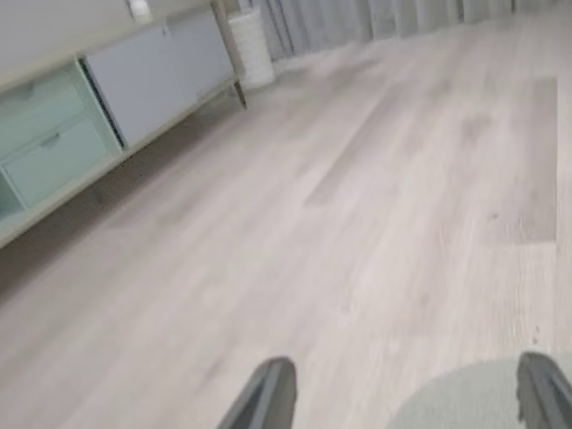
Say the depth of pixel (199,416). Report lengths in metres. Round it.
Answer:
1.05 metres
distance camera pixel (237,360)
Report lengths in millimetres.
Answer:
1167 millimetres
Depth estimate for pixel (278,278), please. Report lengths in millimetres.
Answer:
1425 millimetres
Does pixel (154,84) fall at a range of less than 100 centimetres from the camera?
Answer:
no
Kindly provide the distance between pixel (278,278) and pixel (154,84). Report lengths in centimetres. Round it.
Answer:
131 centimetres
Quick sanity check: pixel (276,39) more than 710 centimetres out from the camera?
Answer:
no
